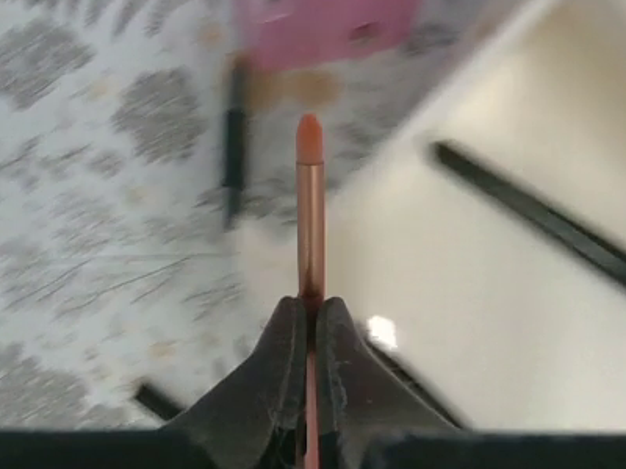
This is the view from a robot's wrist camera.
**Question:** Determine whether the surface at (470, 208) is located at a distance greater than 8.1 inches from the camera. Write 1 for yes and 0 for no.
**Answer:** 1

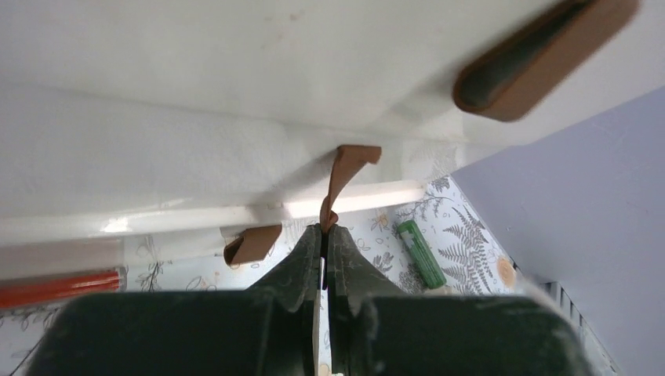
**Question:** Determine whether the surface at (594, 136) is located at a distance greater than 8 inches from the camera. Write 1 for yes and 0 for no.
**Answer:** 1

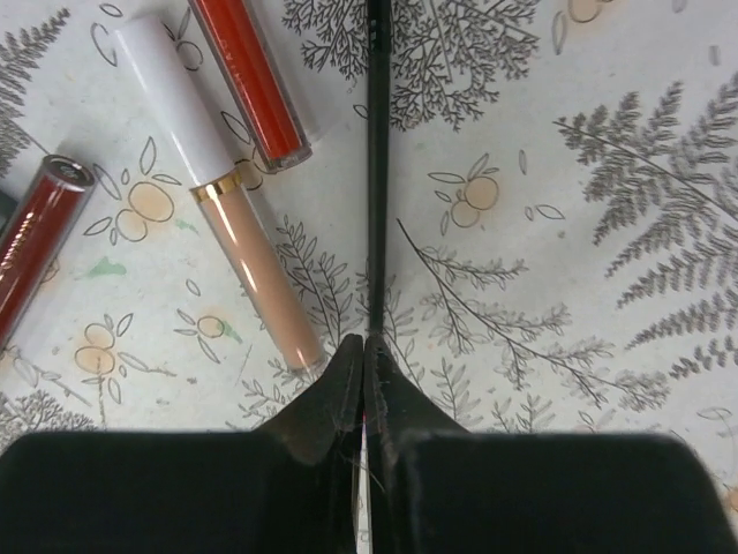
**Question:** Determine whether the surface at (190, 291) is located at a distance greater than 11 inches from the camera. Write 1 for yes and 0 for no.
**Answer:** 0

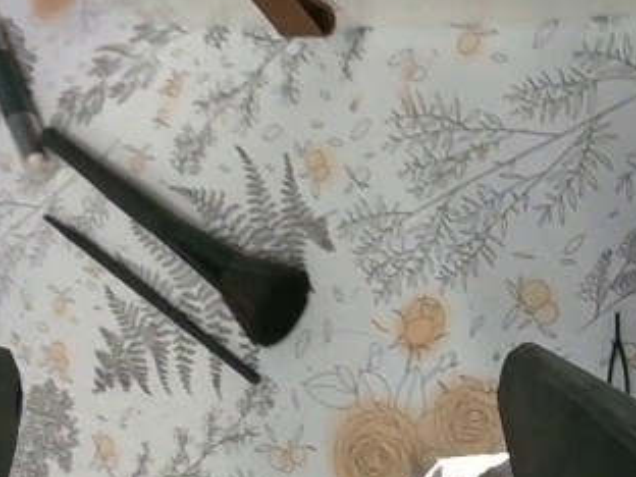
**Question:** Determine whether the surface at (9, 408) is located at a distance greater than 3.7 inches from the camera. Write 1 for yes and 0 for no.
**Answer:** 1

